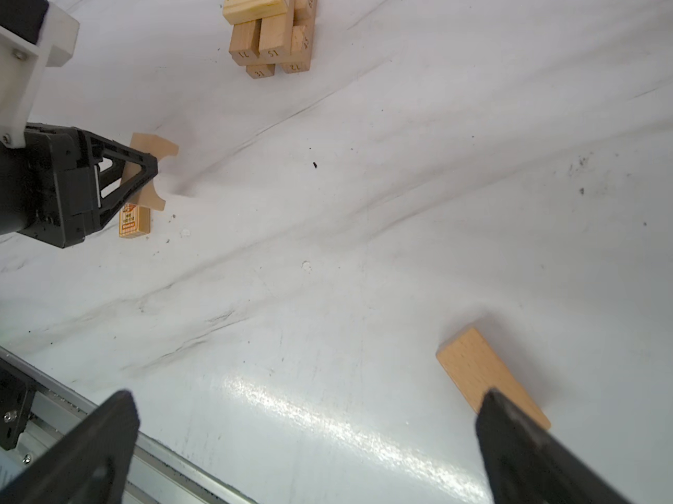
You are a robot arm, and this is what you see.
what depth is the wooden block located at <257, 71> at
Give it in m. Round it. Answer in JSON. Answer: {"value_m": 0.34}
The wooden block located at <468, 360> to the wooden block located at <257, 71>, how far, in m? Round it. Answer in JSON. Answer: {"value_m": 0.29}
